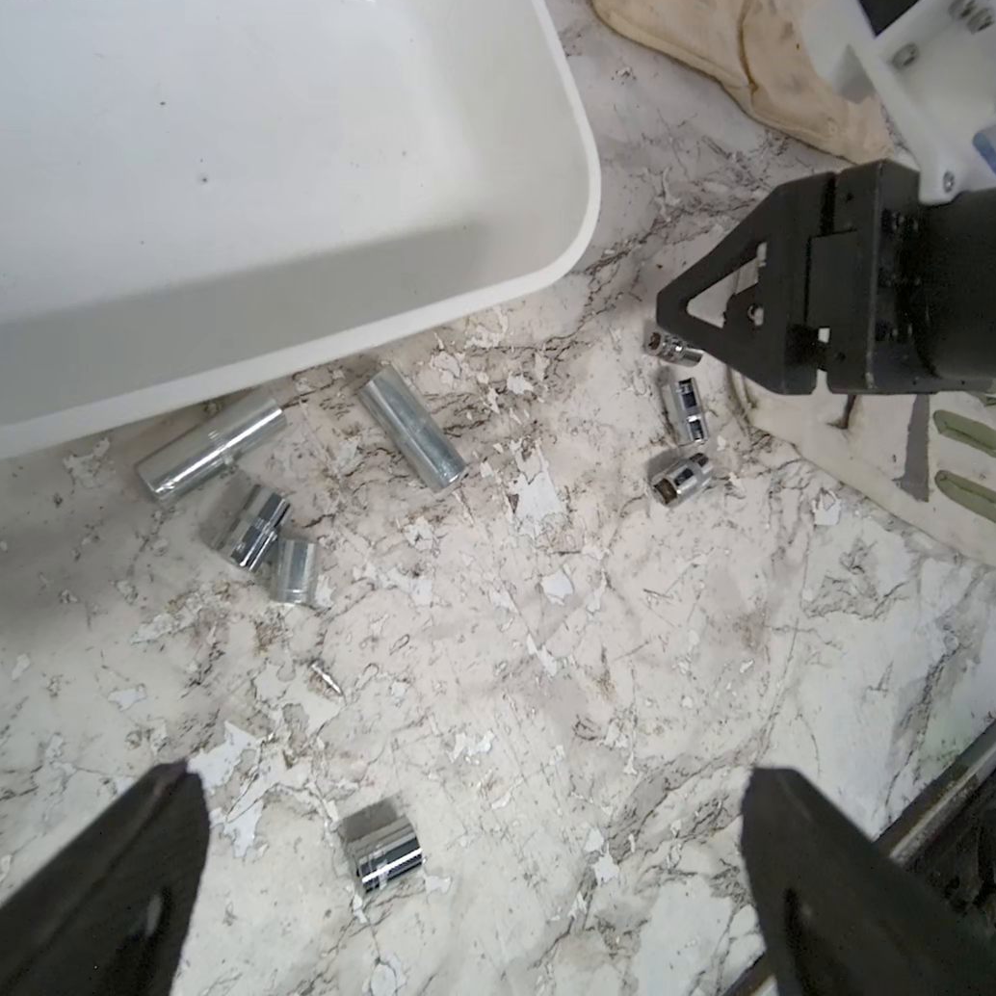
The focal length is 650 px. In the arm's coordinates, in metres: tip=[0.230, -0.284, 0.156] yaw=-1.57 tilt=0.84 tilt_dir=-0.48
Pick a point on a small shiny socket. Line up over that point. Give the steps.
Small shiny socket: pixel (247, 540)
Going straight down, the gripper lands at: (272, 688)
Error right in the picture ≈ -0.014 m
Error up in the picture ≈ 0.045 m
Picture right, in the arm's axes = (cos(yaw), sin(yaw)) = (cos(-1.57), sin(-1.57)) = (0.001, -1.000)
Picture up, in the arm's axes = (-sin(yaw), cos(yaw)) = (1.000, 0.001)
Move = error right * picture right + error up * picture up = -0.014 * (0.001, -1.000) + 0.045 * (1.000, 0.001) = (0.045, 0.014) m
Goal = tip + move = (0.230, -0.284) + (0.045, 0.014) = (0.275, -0.270) m
Length of the move = sqrt(0.045^2 + 0.014^2) = 0.047 m
Lined up before the move (within 0.02 m)? 0.047 >= 0.02, so no
